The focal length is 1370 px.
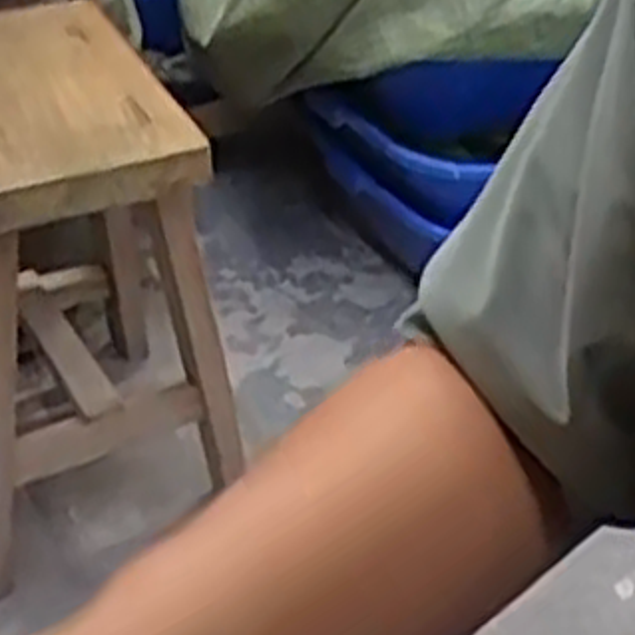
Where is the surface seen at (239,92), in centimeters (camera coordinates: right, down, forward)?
(-8.0, -23.3, 141.1)

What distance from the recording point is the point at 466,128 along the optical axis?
4.910 feet

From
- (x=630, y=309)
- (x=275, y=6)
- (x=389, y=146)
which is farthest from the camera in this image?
(x=389, y=146)

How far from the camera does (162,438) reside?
1412mm

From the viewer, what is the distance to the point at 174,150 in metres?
1.12

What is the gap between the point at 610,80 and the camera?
0.35 m

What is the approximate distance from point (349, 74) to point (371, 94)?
7.0 cm

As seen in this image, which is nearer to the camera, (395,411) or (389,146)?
(395,411)

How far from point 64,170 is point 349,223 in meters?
0.76

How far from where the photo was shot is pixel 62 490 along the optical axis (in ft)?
4.45

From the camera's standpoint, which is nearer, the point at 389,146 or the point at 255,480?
the point at 255,480

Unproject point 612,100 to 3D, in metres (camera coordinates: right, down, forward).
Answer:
(0.076, -0.056, 0.348)

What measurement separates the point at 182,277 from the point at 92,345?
364mm

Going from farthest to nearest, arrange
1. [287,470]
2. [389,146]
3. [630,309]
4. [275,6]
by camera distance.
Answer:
[389,146]
[275,6]
[287,470]
[630,309]

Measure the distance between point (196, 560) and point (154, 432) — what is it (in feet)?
3.48

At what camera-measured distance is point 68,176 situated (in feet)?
3.55

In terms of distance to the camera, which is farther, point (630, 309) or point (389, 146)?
point (389, 146)

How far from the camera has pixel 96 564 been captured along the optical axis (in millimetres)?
1387

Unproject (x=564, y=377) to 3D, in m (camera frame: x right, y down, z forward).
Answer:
(0.069, 0.017, 0.378)

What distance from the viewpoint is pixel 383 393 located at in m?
0.42

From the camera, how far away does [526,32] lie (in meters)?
1.32

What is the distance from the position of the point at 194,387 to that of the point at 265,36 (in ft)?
1.19

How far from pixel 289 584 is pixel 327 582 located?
12 millimetres
